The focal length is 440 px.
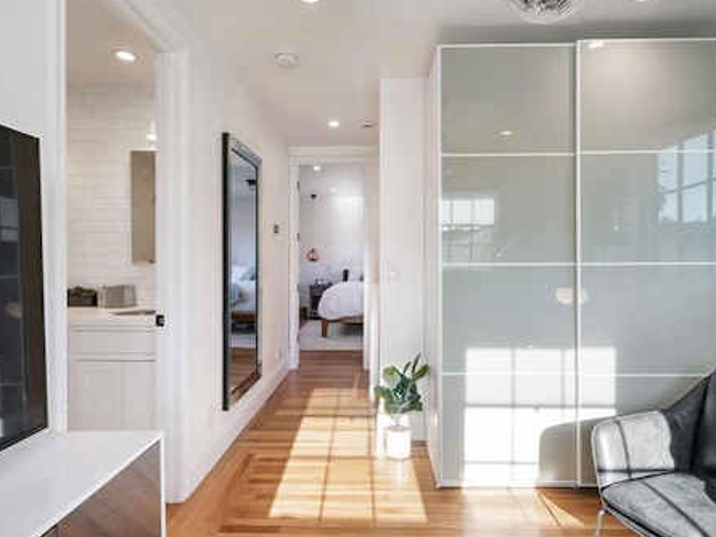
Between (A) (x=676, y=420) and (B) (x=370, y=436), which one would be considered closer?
(A) (x=676, y=420)

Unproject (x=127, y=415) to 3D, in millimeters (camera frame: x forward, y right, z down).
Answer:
(2505, -1312, 835)

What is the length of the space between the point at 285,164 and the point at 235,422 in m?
2.78

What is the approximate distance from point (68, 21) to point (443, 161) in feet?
6.91

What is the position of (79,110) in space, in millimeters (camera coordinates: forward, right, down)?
(3054, -1981, -1129)

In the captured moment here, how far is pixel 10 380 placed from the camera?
107cm

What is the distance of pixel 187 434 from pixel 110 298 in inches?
47.5

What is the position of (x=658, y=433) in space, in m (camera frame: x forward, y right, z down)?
(2.01, 1.35, 0.74)

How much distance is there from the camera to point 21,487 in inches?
39.5

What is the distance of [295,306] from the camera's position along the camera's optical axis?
5.17 metres

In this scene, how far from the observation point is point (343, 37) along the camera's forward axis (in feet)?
8.09

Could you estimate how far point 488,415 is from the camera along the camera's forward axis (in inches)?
98.0

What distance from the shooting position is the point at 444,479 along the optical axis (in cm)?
251

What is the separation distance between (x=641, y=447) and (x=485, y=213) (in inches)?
51.7

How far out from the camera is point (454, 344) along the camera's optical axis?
248cm

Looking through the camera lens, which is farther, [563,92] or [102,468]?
[563,92]

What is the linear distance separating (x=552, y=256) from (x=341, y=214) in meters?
7.22

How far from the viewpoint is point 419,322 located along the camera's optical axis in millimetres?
3157

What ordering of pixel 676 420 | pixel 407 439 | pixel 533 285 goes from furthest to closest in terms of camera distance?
pixel 407 439, pixel 533 285, pixel 676 420

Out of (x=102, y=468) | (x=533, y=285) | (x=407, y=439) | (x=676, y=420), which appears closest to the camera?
(x=102, y=468)

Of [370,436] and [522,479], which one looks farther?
[370,436]

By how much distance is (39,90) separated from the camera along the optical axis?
4.35 ft

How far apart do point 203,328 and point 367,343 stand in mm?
2570
